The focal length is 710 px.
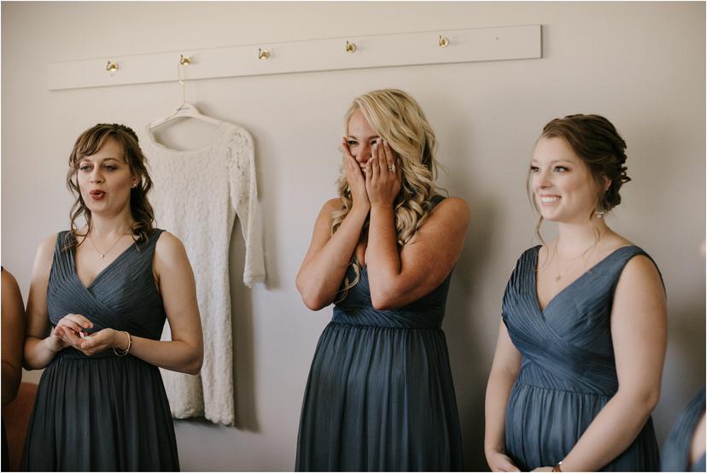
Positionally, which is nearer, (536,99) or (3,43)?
(536,99)

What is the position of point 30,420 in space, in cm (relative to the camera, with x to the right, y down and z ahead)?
(-90, 51, 198)

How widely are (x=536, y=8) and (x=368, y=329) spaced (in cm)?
115

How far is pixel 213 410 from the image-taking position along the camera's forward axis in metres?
2.61

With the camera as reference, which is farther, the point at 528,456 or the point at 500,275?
the point at 500,275

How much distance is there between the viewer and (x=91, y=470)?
1.92 m

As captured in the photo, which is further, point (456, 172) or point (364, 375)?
point (456, 172)

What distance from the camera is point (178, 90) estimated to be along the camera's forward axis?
269 cm

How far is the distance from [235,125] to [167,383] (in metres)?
1.01

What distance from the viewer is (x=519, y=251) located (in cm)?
231

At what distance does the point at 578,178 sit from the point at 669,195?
0.62 m

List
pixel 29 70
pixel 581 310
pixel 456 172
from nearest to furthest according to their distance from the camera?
pixel 581 310 → pixel 456 172 → pixel 29 70

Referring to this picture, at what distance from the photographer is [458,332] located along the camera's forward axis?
7.80 feet

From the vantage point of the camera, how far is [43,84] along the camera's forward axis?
2885 millimetres

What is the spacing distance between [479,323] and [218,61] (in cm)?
133

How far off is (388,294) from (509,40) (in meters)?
0.95

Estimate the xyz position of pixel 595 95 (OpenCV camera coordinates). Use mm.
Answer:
(750, -438, 2195)

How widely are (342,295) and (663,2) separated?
1.31 meters

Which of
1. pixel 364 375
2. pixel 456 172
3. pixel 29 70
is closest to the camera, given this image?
pixel 364 375

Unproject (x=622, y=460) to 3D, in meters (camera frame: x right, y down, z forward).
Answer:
(0.61, 0.51, 1.62)

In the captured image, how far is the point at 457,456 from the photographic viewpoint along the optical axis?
2.02 metres

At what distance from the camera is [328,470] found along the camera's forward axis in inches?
79.9

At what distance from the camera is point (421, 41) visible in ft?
7.74
